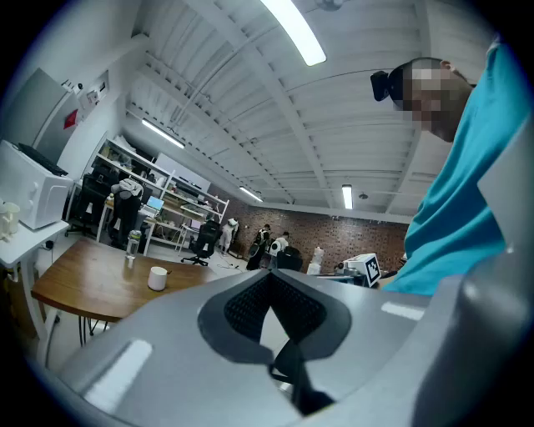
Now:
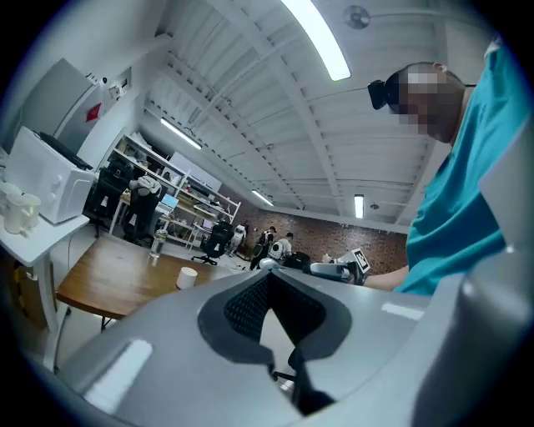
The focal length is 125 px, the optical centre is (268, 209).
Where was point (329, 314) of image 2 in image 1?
on the gripper
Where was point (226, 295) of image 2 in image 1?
on the gripper
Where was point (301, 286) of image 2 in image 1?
on the gripper
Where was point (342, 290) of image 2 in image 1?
on the gripper
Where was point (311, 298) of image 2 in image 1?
on the gripper
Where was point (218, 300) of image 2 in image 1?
on the gripper
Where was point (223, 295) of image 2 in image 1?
on the gripper
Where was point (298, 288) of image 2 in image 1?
on the gripper
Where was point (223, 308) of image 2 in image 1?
on the gripper
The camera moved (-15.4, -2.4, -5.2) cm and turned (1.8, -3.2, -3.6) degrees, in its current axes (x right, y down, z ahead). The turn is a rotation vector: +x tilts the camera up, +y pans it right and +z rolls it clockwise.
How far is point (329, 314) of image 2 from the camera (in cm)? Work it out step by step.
Same point in image 1: it moves with the camera, so can't triangulate
Estimated depth ≈ 5.1 cm
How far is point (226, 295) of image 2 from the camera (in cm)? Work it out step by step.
Same point in image 1: it moves with the camera, so can't triangulate
Estimated depth ≈ 6.5 cm
